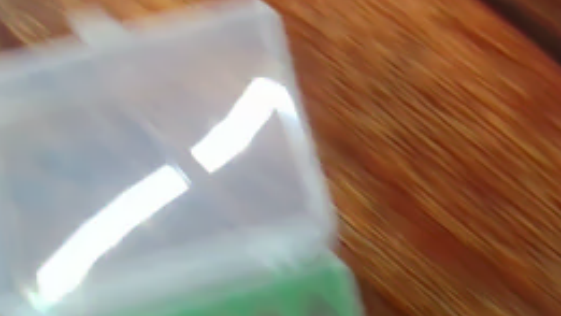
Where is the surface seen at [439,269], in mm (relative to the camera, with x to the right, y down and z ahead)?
(75, 53, 455)

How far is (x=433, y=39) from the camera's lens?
0.465 m

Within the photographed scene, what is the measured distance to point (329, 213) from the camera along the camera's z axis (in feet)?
1.517

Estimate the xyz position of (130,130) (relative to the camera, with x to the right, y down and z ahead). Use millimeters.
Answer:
(-68, -12, 460)

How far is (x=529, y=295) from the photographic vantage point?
1.477ft

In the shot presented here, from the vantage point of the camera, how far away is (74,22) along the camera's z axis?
0.481 metres

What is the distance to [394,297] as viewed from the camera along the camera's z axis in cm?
45.6

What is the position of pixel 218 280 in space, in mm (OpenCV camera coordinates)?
(-21, 42, 333)

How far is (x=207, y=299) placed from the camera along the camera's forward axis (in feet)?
1.079

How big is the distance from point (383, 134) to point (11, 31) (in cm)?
18.1

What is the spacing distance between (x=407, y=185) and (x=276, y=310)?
0.499 feet

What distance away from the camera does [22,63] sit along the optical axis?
1.561ft

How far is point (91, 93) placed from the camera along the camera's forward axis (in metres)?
0.463

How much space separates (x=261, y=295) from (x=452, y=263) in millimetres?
155

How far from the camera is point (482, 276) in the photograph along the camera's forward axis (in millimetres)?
453

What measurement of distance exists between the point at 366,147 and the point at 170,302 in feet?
0.535

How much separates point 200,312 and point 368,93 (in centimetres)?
17.5
